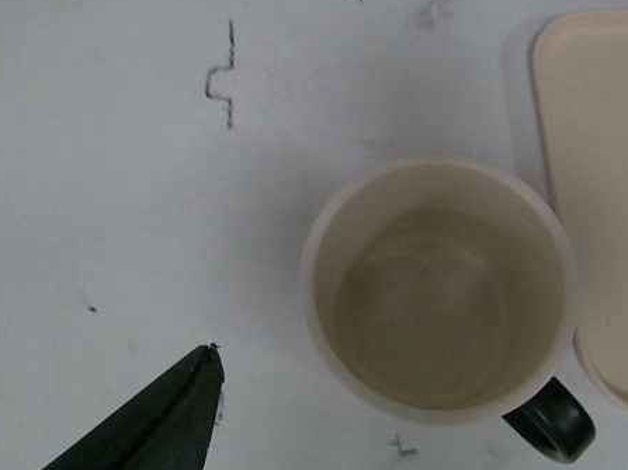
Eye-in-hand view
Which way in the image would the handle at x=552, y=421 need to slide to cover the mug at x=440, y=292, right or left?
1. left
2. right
1. left
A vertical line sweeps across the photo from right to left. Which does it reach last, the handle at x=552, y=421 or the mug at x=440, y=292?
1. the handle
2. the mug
2. the mug
